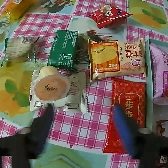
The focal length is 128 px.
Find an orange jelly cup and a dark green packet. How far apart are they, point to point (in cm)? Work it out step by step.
Orange jelly cup: at (53, 91), depth ≈ 15.6 cm
Dark green packet: at (64, 50), depth ≈ 19.5 cm
Gap across the image ≈ 5.8 cm
Depth gap = 19.5 - 15.6 = 3.9 cm
Distance = sqrt(gap across the image^2 + depth gap^2) = sqrt(5.8^2 + 3.9^2) = 7.0 cm
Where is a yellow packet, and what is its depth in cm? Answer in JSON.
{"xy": [21, 4], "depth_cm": 24.2}
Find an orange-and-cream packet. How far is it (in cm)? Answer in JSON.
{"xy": [116, 60], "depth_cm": 18.2}
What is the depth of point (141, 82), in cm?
19.1
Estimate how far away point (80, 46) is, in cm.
23.0
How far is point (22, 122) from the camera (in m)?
0.172
